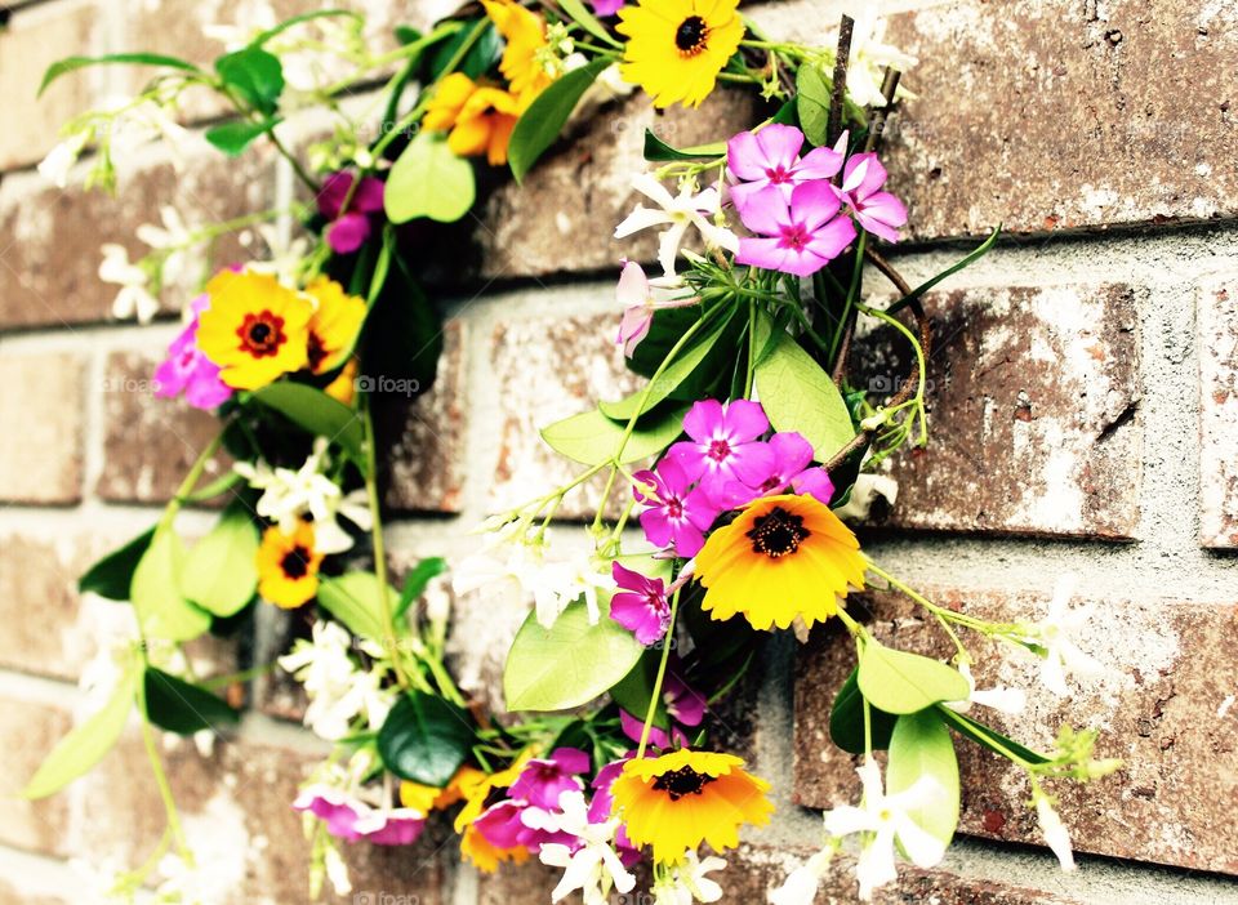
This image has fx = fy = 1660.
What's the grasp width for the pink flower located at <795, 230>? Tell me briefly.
In reality, the pink flower located at <795, 230> is 26 millimeters wide.
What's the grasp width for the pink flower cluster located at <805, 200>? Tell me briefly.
In reality, the pink flower cluster located at <805, 200> is 41 millimeters wide.
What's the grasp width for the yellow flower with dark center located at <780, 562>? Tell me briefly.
In reality, the yellow flower with dark center located at <780, 562> is 38 millimeters wide.
